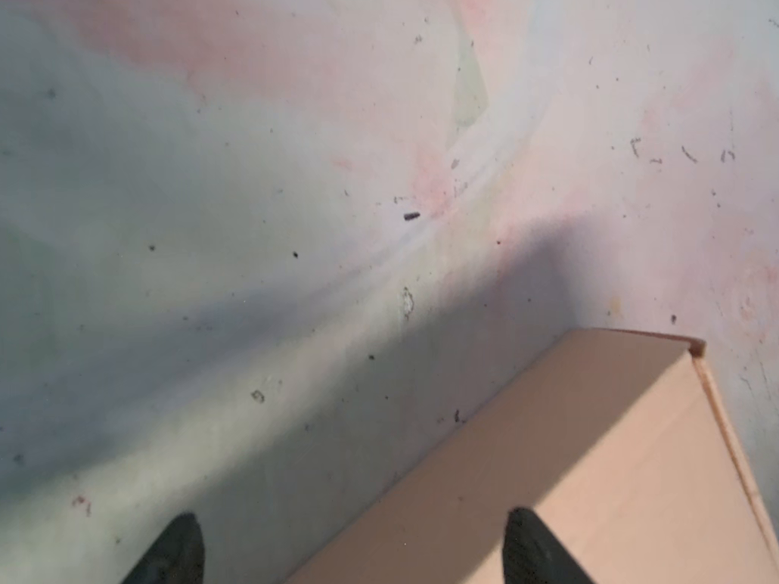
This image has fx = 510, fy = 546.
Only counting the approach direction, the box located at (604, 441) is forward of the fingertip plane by 1 inch.
